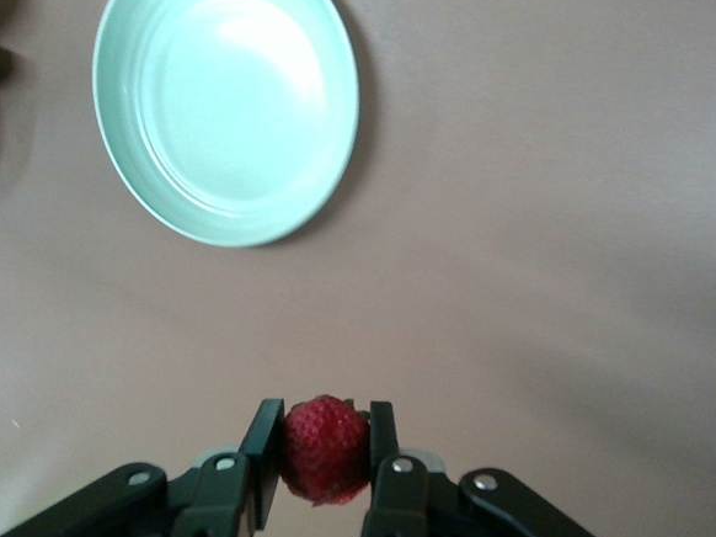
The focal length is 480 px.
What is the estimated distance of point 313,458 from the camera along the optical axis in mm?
137

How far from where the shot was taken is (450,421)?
354 mm

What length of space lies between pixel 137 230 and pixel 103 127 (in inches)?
3.40

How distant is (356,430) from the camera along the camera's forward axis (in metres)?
0.145

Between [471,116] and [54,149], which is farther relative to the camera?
[54,149]

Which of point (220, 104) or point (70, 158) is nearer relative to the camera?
point (220, 104)

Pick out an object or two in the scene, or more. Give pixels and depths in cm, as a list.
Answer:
- pale green plate (225,99): 33.2 cm
- red strawberry (322,451): 13.7 cm

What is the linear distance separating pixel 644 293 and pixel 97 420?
48.3 cm

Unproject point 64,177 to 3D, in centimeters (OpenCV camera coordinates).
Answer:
(-24.7, -7.6, 39.7)

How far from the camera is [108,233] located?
39.9 centimetres

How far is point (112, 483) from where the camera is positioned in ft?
0.354

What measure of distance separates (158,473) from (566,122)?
27.4 centimetres

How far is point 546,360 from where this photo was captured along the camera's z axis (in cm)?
32.1

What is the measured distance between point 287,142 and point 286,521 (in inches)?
13.05

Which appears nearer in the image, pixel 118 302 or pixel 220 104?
pixel 220 104

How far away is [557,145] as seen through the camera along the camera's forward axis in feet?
0.934

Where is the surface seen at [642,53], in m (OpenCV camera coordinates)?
(0.157, -0.118, 0.260)

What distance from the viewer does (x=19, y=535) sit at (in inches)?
3.63
